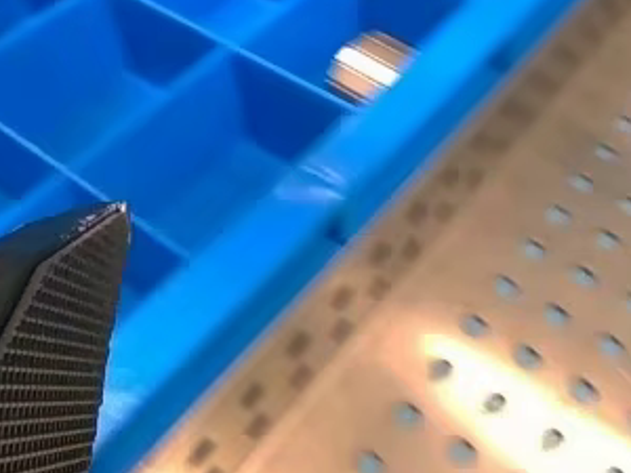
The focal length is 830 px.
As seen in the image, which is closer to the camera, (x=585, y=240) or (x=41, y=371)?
(x=41, y=371)

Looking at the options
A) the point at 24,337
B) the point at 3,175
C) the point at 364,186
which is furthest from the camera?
the point at 3,175

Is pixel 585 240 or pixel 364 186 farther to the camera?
pixel 585 240

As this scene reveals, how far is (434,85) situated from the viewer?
198mm

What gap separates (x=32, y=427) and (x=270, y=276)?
9.2 centimetres

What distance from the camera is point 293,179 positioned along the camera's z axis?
0.591 ft

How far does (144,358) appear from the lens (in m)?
0.154

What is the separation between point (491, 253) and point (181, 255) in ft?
0.314

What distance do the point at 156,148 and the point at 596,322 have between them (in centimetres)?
12.6

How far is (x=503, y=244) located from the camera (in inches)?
9.34

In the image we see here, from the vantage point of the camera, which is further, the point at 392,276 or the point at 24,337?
the point at 392,276

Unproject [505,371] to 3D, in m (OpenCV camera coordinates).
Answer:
(0.048, 0.033, 0.215)

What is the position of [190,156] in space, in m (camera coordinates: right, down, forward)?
(-0.035, -0.023, 0.235)

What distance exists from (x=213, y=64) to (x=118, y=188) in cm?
4.2

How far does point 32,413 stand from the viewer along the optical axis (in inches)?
2.95

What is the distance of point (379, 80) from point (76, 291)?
0.156 m

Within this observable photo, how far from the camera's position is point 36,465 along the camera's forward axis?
76mm

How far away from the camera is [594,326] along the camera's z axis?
0.731ft

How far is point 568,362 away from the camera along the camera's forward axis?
0.217 metres

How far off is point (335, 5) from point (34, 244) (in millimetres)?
191

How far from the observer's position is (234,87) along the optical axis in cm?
23.5

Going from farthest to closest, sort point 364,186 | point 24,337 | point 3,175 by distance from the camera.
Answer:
point 3,175 → point 364,186 → point 24,337

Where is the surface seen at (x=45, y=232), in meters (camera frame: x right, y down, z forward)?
(-0.028, -0.001, 0.087)
